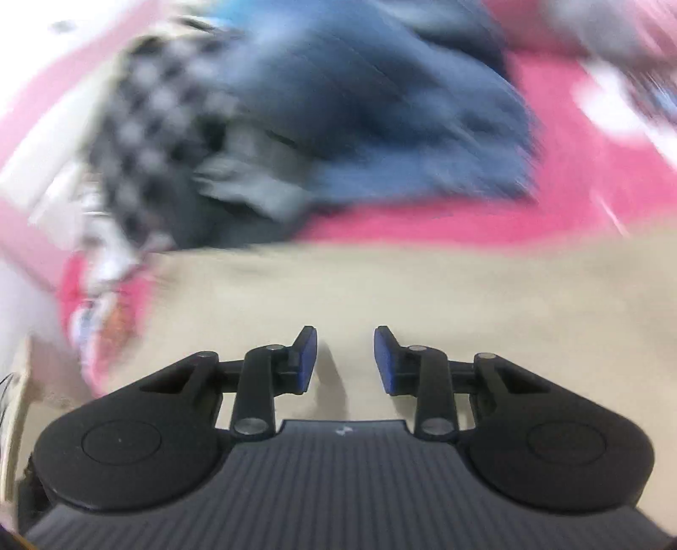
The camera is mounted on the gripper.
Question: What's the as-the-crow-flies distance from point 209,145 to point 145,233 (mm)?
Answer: About 156 mm.

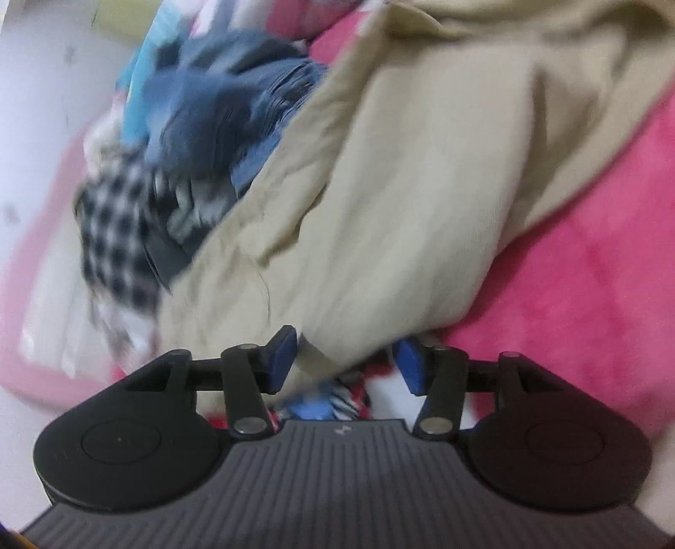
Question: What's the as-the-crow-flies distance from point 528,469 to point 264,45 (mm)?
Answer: About 493 mm.

